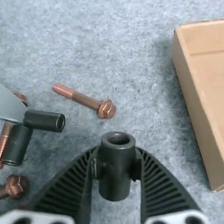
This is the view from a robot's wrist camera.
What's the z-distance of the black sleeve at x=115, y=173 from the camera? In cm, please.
The black sleeve at x=115, y=173 sits about 11.7 centimeters away.
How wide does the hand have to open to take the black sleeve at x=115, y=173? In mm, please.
My estimate is 25 millimeters.
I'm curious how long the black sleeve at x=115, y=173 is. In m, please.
Best guess, 0.041 meters.
